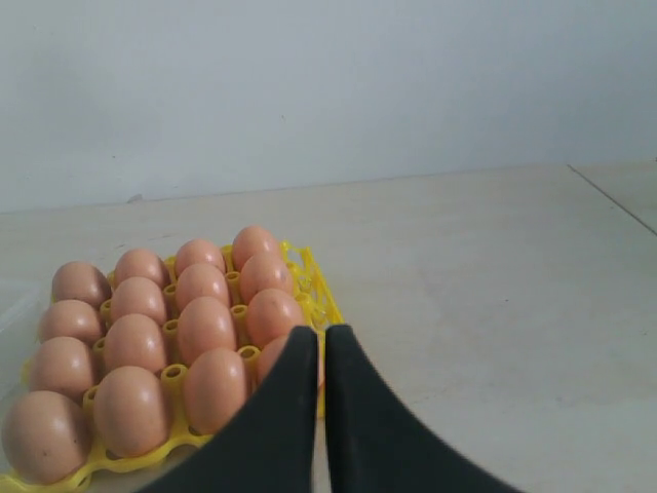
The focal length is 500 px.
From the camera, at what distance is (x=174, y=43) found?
60.8 cm

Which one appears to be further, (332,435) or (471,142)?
(471,142)

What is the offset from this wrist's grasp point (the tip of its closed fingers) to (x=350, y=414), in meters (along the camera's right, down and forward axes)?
(0.004, -0.002, -0.040)

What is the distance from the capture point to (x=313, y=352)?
10.2 centimetres

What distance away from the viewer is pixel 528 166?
0.73m

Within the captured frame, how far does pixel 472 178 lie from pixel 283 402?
2.164 feet

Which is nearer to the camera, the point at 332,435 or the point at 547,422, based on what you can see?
the point at 332,435

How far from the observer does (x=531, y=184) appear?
2.207 ft

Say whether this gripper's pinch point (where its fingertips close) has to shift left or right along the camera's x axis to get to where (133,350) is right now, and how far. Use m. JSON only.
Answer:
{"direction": "left", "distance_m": 0.119}

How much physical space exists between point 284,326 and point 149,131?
0.41 m

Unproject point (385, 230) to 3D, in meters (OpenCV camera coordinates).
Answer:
(0.069, 0.007, 0.586)

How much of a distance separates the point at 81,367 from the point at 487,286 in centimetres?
34.4

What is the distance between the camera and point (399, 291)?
1.569ft

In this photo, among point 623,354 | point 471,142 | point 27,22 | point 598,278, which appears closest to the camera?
point 623,354

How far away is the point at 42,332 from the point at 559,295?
42.0 cm

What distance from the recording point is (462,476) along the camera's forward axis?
0.06 m

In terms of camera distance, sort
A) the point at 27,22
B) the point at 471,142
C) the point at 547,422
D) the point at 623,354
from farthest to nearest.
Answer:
the point at 471,142
the point at 27,22
the point at 623,354
the point at 547,422

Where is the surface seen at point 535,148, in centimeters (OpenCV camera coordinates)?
(29.0, -10.6, 70.4)

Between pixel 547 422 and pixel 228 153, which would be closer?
pixel 547 422

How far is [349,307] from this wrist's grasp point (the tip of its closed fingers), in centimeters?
34.2

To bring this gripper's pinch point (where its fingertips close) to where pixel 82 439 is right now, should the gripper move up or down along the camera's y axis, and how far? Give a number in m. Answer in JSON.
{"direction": "down", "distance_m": 0.089}

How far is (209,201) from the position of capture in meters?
0.68

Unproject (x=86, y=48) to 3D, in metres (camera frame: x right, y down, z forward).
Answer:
(-0.283, -0.208, 0.605)

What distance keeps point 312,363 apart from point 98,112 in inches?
25.02

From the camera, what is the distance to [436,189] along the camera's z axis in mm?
678

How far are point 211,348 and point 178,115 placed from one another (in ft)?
1.34

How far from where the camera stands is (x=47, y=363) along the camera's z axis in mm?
310
